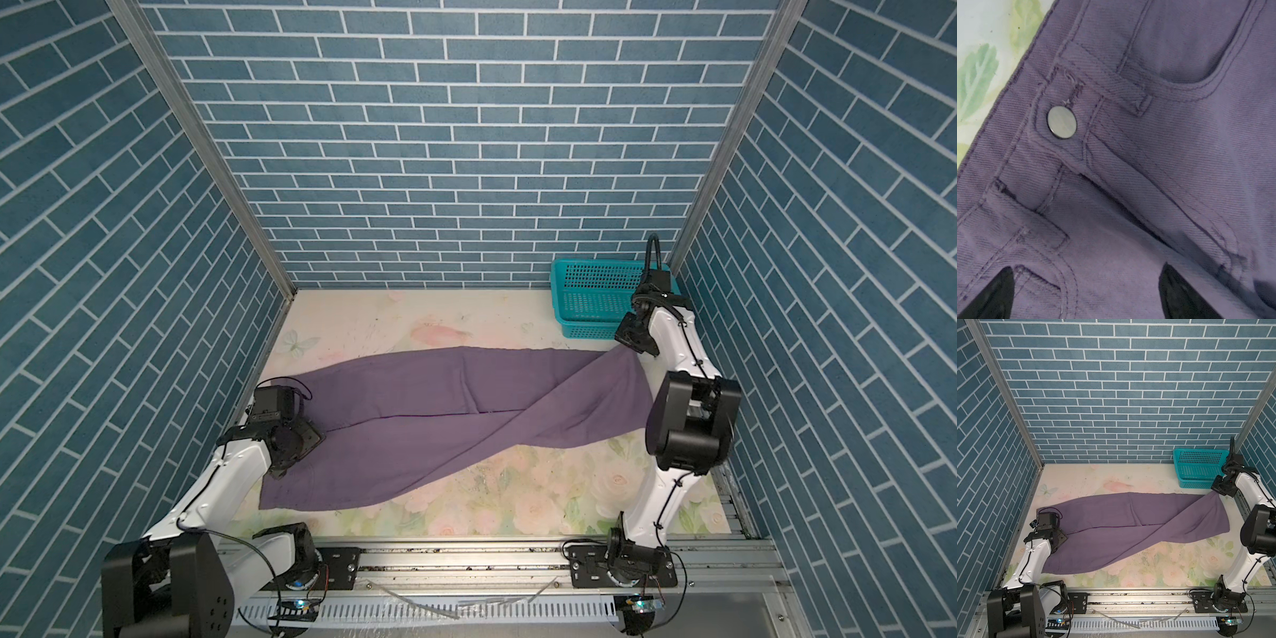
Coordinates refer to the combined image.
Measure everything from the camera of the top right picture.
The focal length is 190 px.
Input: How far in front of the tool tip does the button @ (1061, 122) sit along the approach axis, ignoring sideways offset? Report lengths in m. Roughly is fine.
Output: 0.05 m
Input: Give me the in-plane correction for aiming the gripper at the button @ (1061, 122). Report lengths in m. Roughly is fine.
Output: Left by 0.02 m and up by 0.05 m
